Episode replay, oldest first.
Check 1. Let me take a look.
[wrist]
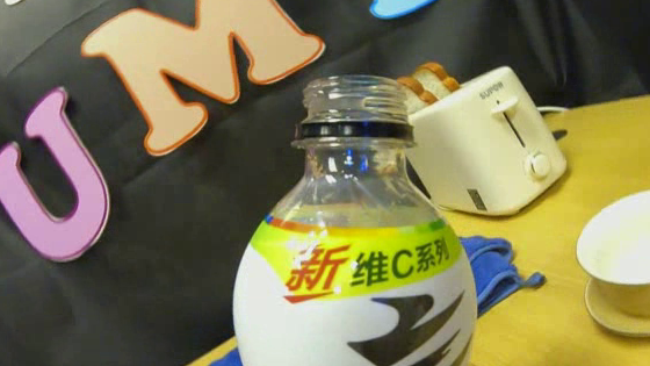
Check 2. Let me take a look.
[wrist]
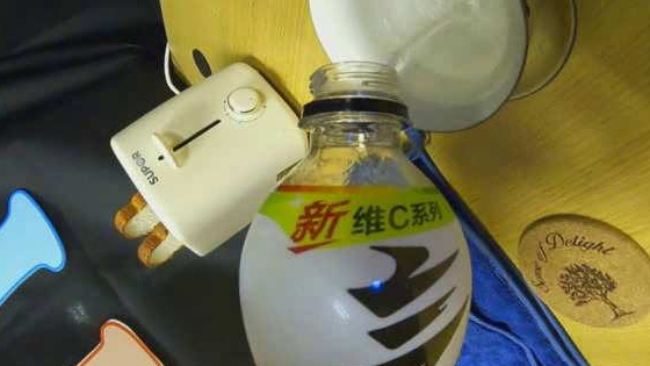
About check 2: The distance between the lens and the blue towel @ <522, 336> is 23.1 cm.
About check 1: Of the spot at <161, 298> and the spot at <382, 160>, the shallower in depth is the spot at <382, 160>.
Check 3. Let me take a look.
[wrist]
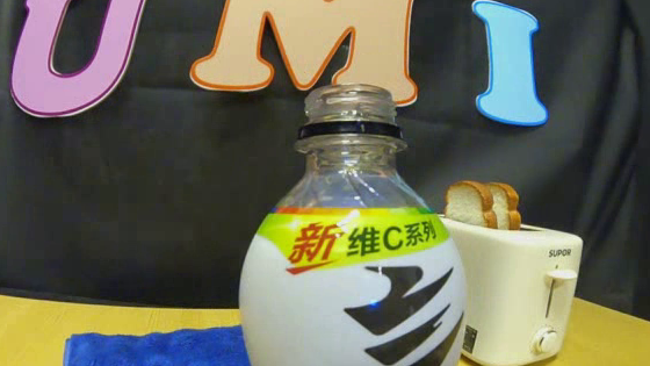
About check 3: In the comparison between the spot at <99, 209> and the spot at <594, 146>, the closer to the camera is the spot at <99, 209>.
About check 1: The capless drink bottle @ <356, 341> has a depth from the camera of 6.8 cm.
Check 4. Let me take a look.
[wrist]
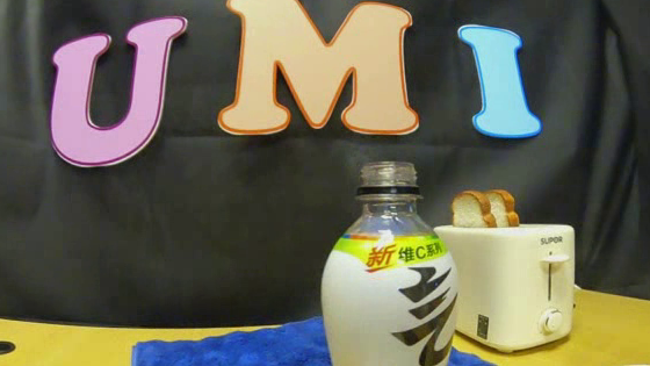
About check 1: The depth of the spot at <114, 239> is 58.5 cm.
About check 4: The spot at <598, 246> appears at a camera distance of 76.6 cm.
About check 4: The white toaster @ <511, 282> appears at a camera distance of 35.5 cm.
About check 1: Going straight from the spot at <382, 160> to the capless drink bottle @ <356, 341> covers 5.0 cm.
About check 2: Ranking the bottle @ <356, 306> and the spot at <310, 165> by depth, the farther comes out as the spot at <310, 165>.
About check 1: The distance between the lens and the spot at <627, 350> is 12.7 cm.
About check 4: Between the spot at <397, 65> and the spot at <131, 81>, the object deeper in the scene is the spot at <397, 65>.
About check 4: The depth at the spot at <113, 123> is 57.9 cm.
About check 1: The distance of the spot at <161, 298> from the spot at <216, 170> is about 27.8 cm.
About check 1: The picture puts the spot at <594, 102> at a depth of 75.1 cm.
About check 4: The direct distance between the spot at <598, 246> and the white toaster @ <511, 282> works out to 65.5 cm.
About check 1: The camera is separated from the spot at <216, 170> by 61.4 cm.
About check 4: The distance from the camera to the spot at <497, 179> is 71.0 cm.
